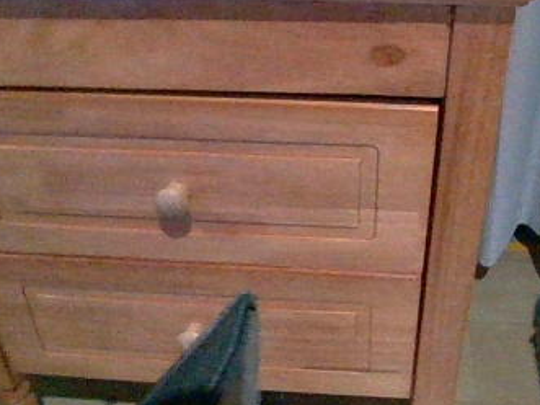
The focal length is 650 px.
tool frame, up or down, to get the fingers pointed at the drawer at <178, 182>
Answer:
down
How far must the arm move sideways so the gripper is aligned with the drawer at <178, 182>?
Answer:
13.1 cm left
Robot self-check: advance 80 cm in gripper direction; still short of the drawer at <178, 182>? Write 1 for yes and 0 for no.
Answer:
0
